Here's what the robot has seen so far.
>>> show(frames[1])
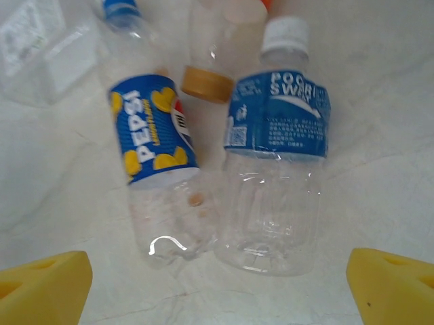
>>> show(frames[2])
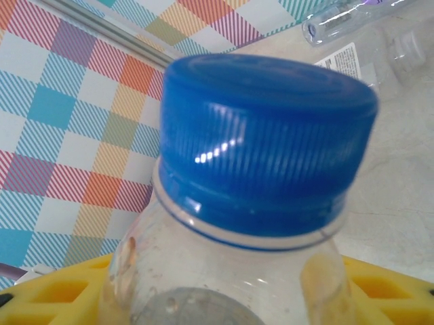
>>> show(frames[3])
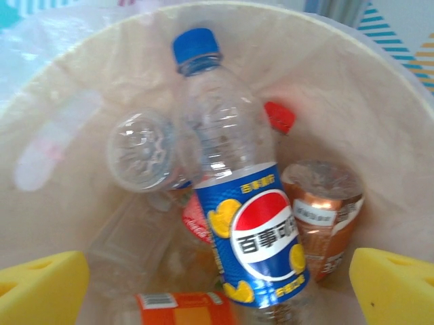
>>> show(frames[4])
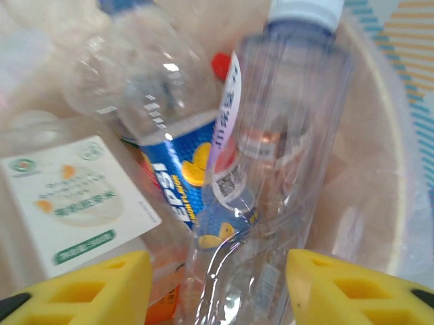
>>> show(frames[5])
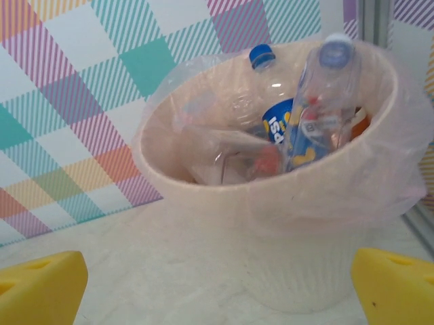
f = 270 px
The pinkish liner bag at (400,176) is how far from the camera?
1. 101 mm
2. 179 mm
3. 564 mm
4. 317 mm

2. 179 mm

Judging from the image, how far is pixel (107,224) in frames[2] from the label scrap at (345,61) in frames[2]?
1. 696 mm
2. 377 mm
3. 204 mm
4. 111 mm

1. 696 mm

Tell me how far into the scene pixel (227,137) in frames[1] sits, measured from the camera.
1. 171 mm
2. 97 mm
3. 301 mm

1. 171 mm

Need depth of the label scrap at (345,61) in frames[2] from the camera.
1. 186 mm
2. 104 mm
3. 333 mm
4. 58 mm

3. 333 mm

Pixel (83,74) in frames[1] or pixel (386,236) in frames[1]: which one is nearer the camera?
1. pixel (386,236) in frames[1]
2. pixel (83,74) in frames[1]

1. pixel (386,236) in frames[1]

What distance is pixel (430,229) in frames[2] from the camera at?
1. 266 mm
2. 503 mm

1. 266 mm

